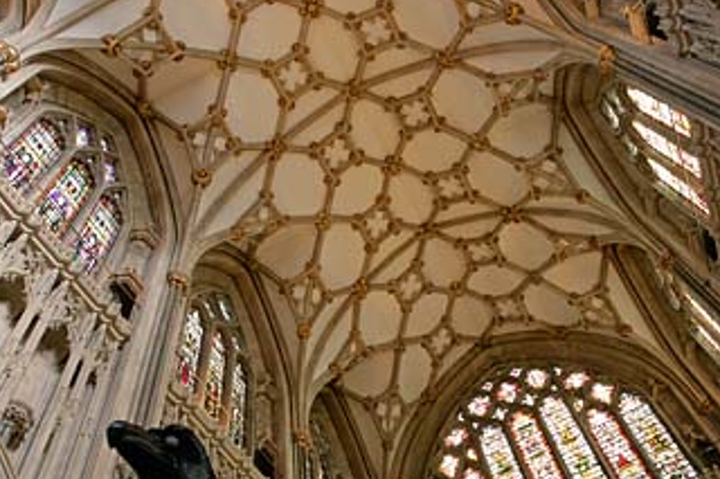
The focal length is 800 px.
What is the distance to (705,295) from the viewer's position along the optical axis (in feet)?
36.9

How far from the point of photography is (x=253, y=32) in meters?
14.5

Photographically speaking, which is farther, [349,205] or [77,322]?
[349,205]

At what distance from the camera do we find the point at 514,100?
48.5 ft

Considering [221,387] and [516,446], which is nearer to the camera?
[221,387]

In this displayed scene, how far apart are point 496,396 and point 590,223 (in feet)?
15.5

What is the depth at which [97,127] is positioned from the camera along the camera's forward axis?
1333 cm

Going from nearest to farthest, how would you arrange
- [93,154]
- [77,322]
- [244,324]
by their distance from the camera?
[77,322], [93,154], [244,324]

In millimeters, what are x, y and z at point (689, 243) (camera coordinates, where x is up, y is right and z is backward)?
(-67, 5048, -11986)

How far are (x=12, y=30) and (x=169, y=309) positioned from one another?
415cm

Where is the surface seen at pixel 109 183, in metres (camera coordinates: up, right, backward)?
(0.81, -3.75, -12.65)

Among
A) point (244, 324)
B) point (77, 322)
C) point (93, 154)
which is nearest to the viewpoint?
point (77, 322)

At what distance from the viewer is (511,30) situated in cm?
1393

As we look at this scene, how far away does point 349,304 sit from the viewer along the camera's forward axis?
1677 centimetres

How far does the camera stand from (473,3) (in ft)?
46.3

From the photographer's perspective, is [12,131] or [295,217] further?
[295,217]

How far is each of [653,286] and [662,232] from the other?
10.1 feet

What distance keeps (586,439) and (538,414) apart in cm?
135

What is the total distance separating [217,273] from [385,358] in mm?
4388

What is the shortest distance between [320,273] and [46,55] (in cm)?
655

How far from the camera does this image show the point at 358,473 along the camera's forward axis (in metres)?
16.7

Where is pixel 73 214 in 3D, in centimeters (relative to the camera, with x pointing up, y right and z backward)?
(30, -385, -1134)

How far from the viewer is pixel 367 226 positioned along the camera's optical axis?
16395 mm
